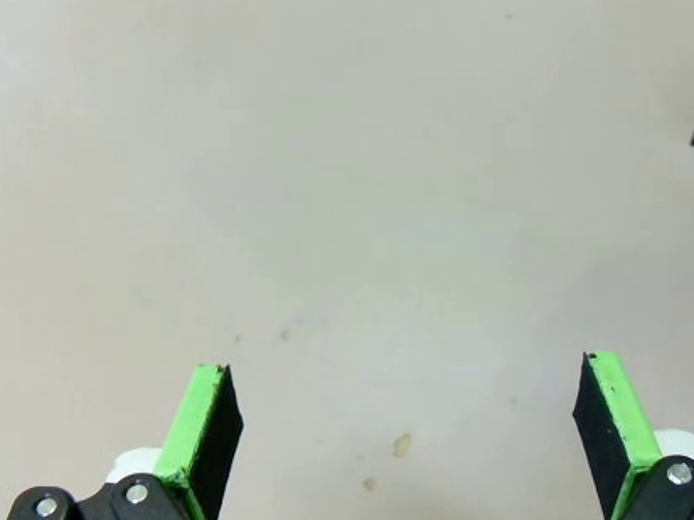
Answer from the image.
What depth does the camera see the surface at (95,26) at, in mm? 432 mm.
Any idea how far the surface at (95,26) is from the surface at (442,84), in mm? 293 mm.
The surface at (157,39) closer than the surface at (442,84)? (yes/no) No.
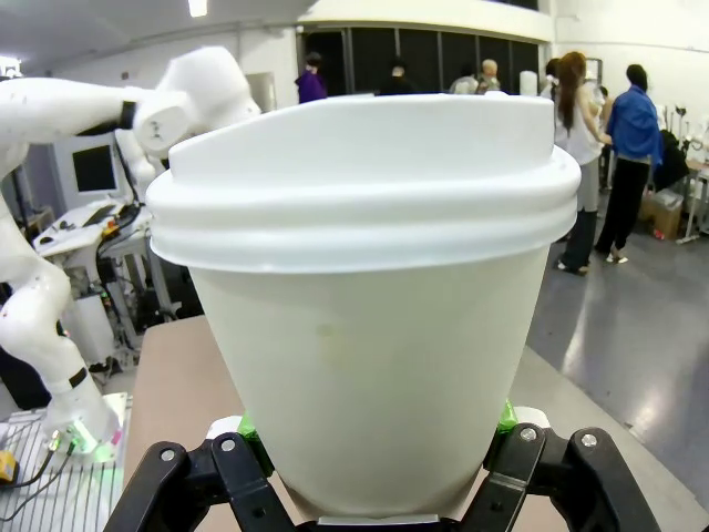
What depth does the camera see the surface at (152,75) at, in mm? 5000 mm.
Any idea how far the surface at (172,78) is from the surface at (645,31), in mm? 6038 mm.
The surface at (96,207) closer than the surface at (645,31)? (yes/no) Yes.
